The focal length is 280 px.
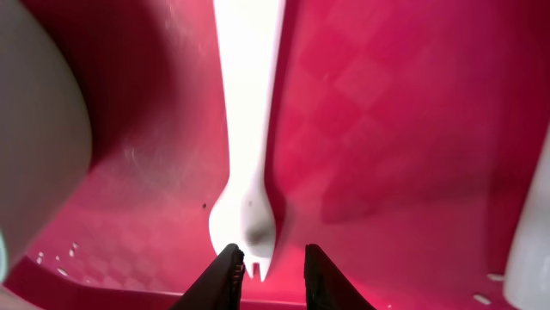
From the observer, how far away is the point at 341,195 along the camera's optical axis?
99mm

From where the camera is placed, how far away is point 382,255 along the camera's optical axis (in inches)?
4.24

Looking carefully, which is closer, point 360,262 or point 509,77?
point 509,77

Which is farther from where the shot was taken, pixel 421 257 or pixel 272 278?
pixel 272 278

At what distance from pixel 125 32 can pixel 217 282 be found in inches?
3.14

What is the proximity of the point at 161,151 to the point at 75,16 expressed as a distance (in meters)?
0.051

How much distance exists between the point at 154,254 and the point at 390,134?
0.411 feet

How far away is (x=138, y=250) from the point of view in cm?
14.2

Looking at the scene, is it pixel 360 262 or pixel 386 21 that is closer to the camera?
pixel 386 21

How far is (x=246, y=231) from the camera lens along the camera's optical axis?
0.373 feet

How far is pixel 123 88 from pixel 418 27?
9.4 centimetres

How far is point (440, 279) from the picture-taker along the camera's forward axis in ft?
0.351

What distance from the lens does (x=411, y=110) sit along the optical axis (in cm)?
8.0

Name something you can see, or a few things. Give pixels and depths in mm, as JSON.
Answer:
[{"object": "white fork", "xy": [245, 207], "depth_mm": 109}, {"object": "red tray", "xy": [387, 129], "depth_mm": 84}]

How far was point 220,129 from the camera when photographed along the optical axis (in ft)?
0.319

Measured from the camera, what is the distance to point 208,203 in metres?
0.115

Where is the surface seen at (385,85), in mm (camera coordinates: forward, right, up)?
(78, 32, 19)

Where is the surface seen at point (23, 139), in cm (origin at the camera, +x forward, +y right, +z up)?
(7.8, -7.0, 0.4)
